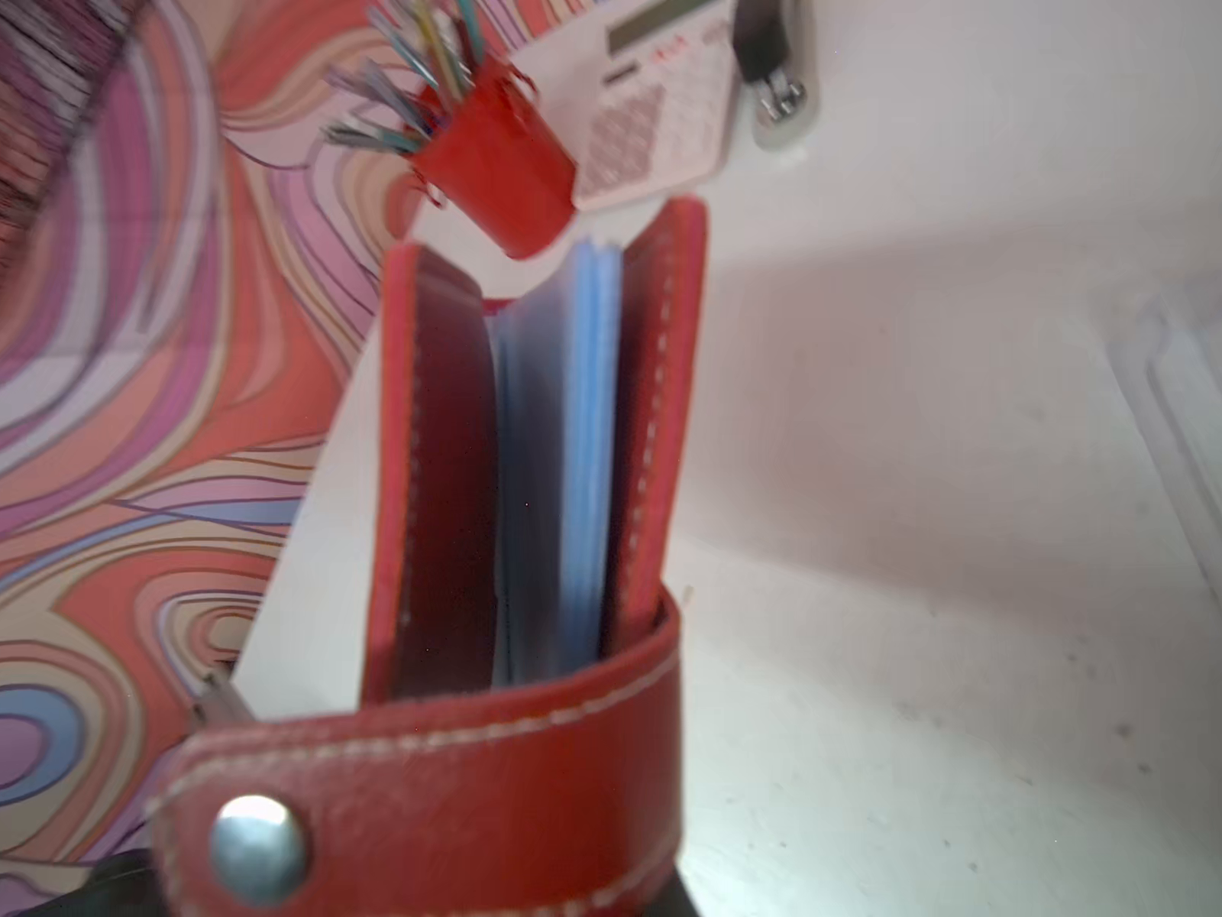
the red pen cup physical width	11.0 cm
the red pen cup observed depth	37.0 cm
